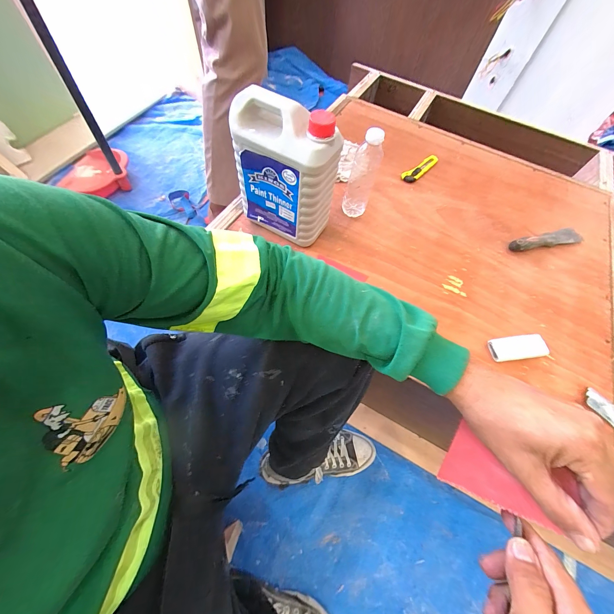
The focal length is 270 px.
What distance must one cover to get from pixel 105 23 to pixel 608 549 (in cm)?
161.8

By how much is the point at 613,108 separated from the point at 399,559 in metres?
1.872

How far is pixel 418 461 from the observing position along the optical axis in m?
0.688

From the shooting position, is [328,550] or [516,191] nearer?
[328,550]

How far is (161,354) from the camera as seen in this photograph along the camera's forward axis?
42.0 cm

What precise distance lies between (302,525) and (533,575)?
54.5 centimetres

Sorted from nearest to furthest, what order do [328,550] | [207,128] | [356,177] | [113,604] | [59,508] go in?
1. [59,508]
2. [113,604]
3. [356,177]
4. [328,550]
5. [207,128]

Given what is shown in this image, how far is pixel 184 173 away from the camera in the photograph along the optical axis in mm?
1111

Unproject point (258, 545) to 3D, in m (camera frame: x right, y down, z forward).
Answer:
(-0.108, 0.538, 0.601)

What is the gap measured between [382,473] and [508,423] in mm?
545

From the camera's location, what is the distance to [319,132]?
15.37 inches

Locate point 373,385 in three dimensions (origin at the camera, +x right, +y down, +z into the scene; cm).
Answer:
(17.4, 20.3, 69.5)

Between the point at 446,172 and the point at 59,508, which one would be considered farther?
the point at 446,172

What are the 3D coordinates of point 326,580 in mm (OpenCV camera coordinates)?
(44, 602, 587)

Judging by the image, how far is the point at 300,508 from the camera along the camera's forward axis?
2.089 ft

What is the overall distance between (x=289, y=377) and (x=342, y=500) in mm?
476

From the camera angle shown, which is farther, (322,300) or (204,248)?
(322,300)

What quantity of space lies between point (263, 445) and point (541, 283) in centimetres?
75.3

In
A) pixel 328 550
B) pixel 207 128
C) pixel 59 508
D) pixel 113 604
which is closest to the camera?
pixel 59 508

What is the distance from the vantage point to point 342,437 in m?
0.683

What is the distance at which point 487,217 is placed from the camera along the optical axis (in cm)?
65.2

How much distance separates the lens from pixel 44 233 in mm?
167

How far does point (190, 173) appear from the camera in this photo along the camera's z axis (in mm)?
1115
